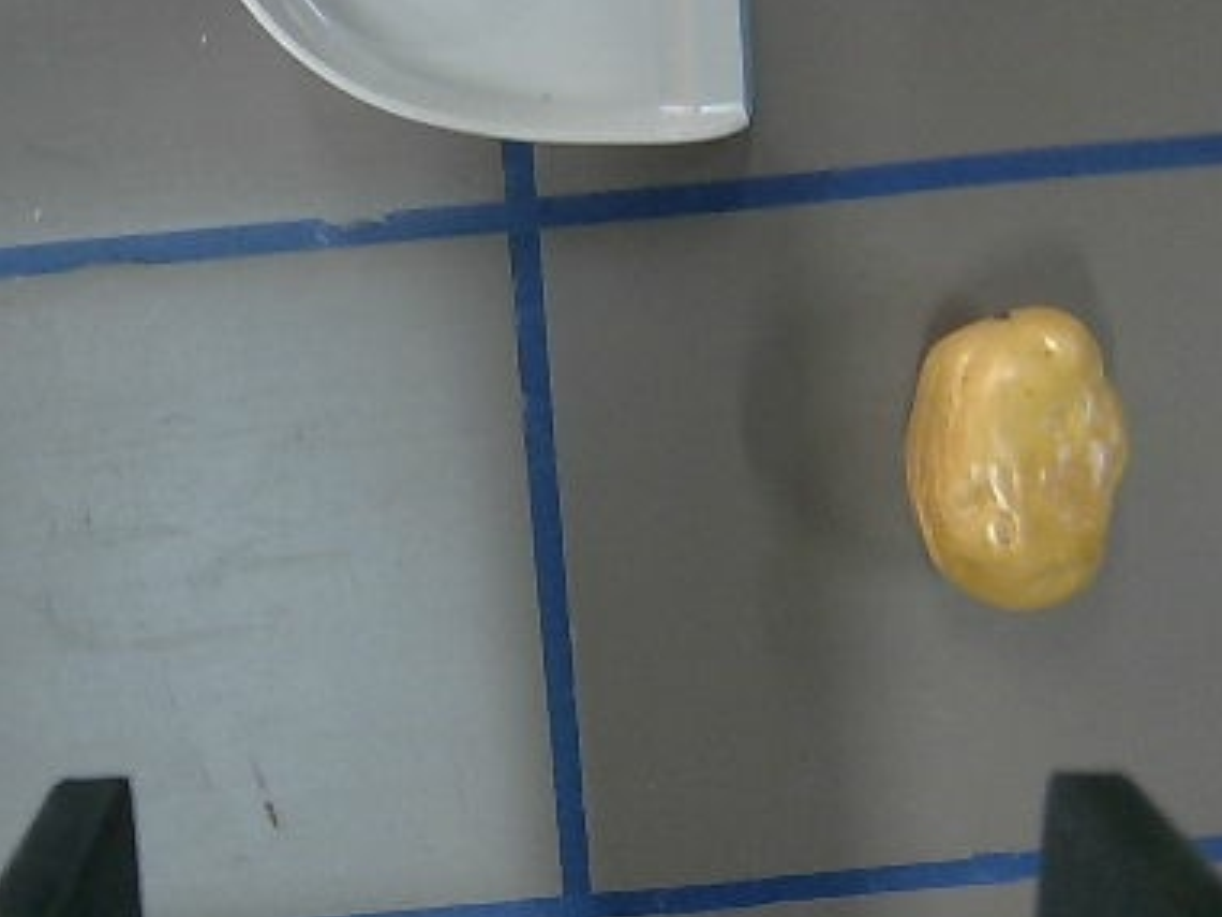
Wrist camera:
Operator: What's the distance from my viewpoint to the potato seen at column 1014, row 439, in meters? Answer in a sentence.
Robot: The scene depth at the potato seen at column 1014, row 439 is 0.436 meters.
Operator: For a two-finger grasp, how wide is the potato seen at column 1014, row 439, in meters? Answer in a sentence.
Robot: The physical width of the potato seen at column 1014, row 439 comes out to 0.061 meters.
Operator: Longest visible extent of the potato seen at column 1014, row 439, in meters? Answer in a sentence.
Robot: The span of the potato seen at column 1014, row 439 along its longest direction is 0.090 meters.
